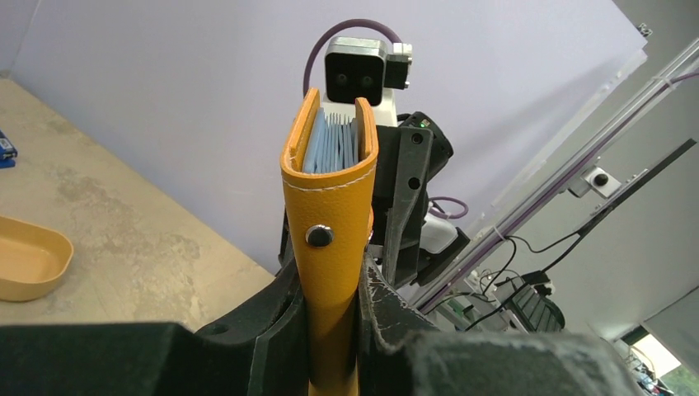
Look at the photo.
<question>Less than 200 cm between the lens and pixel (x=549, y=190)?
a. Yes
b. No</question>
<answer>a</answer>
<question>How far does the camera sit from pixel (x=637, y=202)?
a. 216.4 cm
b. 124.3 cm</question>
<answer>a</answer>
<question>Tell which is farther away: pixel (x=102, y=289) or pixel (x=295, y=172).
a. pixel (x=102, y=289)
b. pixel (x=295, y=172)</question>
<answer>a</answer>
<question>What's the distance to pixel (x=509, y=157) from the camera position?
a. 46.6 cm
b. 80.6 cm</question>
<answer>b</answer>
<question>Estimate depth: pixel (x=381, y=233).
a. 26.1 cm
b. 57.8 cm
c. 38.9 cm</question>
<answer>a</answer>
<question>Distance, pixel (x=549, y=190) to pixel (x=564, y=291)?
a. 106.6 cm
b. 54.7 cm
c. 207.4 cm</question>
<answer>c</answer>
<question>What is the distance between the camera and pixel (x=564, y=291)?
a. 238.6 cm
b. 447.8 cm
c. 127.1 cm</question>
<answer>a</answer>
